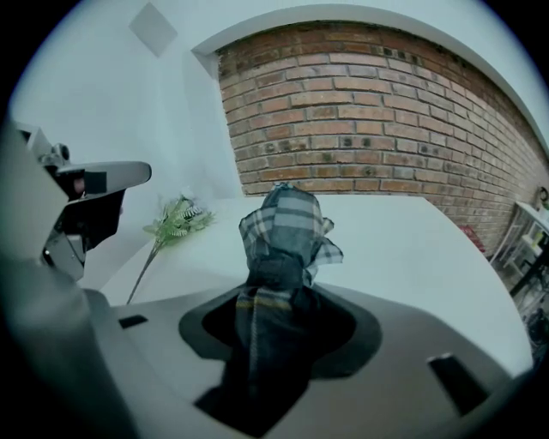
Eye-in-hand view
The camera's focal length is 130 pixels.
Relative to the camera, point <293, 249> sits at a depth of 8.5 cm.
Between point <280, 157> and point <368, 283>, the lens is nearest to point <368, 283>.
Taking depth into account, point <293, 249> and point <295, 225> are 1.7 cm apart.
